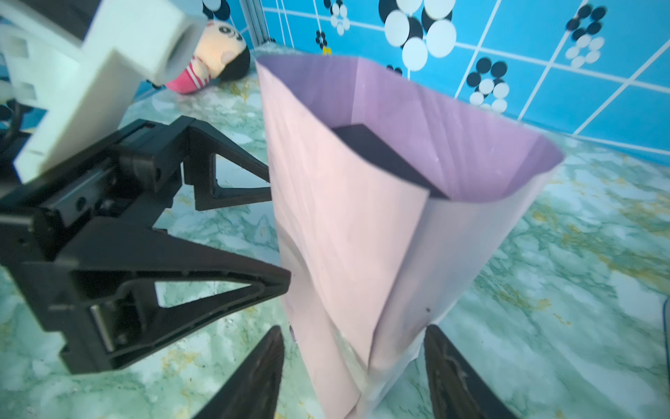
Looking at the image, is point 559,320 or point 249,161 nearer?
point 249,161

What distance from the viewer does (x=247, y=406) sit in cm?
6.4

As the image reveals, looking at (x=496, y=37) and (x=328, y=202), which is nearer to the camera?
(x=328, y=202)

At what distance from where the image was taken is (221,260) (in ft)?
0.34

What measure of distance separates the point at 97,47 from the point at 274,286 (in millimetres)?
115

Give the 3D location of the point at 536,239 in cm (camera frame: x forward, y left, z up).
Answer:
(27.2, -21.8, -3.7)

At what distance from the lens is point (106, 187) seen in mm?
107

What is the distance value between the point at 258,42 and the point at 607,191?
80.7cm

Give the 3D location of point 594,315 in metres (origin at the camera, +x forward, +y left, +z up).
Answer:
(0.222, -0.234, -0.098)

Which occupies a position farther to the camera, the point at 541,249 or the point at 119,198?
the point at 541,249

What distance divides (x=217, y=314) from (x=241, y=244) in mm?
162

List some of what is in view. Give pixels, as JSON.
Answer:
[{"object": "box", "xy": [384, 159]}]

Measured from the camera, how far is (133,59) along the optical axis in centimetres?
8.9

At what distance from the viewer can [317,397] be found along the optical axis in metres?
0.18

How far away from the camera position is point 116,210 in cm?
10.7

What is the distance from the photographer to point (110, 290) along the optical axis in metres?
0.09

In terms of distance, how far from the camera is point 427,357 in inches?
3.44

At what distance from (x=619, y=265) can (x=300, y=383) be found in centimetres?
34.5
